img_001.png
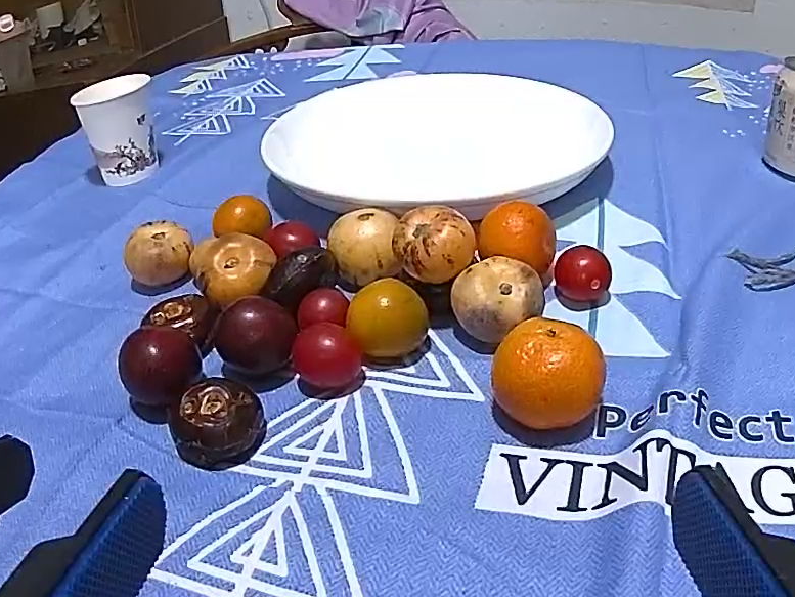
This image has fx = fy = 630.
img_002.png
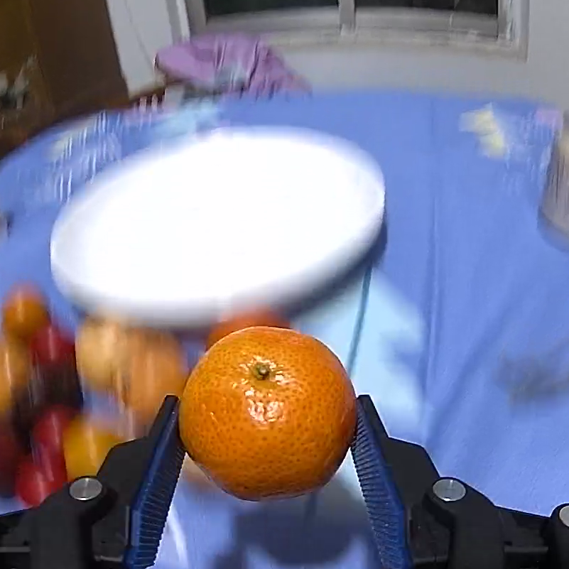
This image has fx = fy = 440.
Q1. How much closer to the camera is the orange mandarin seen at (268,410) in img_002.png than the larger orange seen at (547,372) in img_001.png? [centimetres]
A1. 13.8

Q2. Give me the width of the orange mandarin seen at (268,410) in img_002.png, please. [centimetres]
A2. 4.6

